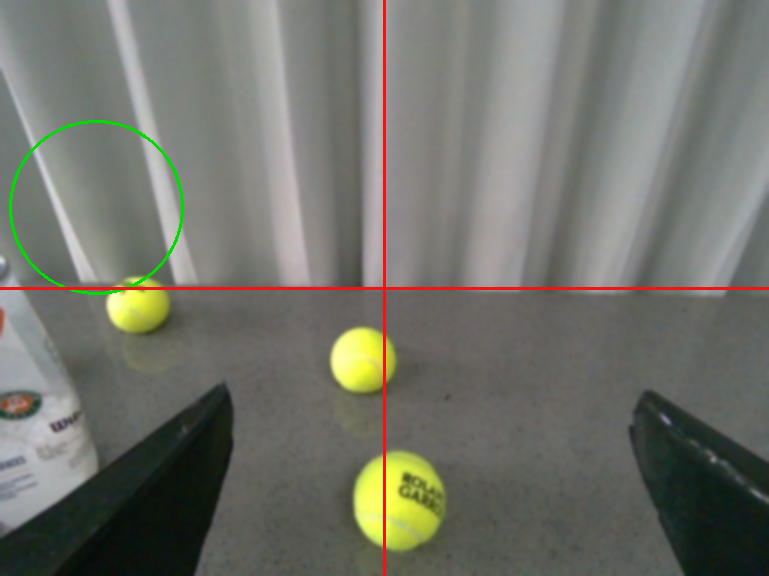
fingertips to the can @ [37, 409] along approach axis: 6.6 inches
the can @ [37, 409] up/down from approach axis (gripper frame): Down by 6.5 inches
